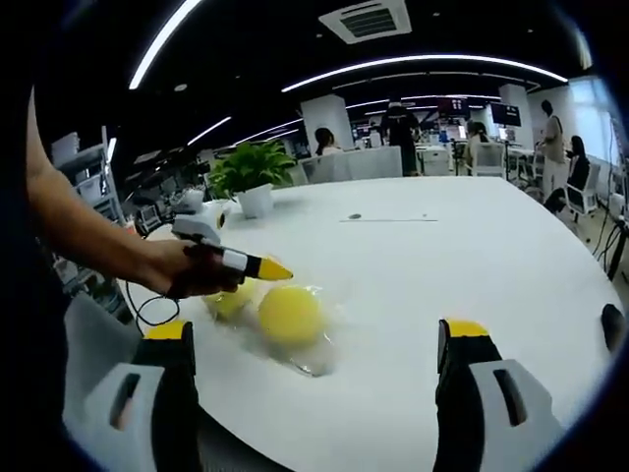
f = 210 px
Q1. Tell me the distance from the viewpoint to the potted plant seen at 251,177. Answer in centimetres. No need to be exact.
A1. 78 centimetres

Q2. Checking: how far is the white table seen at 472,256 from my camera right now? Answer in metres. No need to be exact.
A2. 0.32 metres

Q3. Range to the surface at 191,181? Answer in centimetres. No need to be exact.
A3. 491 centimetres

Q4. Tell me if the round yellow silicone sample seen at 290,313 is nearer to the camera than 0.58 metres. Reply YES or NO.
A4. YES

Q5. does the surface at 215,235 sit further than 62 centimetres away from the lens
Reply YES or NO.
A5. NO

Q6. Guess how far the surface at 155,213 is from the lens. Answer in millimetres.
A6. 3785 millimetres

